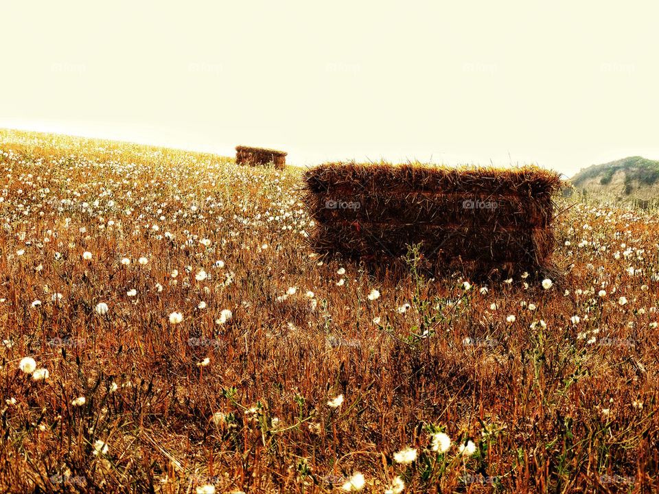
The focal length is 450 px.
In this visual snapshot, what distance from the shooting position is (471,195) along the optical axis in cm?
613

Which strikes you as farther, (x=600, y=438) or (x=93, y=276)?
(x=93, y=276)

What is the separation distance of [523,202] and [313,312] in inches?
133

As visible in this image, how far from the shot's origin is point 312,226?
7262 millimetres

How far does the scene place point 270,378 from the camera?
3.13 m

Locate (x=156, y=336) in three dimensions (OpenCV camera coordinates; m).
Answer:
(-1.35, 0.70, 3.53)

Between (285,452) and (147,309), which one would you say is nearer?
(285,452)

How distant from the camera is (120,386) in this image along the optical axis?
2.91m

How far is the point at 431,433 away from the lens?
2.03 meters

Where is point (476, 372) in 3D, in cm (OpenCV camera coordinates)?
(103, 88, 317)

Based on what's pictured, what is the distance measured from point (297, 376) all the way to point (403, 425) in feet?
2.81

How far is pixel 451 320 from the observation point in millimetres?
3936

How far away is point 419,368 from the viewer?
3.16m

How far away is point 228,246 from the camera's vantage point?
696 cm

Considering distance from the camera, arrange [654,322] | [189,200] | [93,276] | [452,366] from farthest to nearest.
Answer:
[189,200] > [93,276] > [654,322] > [452,366]

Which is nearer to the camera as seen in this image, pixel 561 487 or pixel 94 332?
pixel 561 487

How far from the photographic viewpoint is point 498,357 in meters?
3.64

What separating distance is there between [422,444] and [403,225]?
4.27 meters

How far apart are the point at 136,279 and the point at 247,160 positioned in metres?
16.9

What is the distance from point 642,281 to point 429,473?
17.9ft

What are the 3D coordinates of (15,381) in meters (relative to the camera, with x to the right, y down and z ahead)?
(-2.09, 0.89, 3.01)

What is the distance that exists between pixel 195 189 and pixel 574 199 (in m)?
13.5

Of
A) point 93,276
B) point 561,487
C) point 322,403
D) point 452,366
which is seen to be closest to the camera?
point 561,487
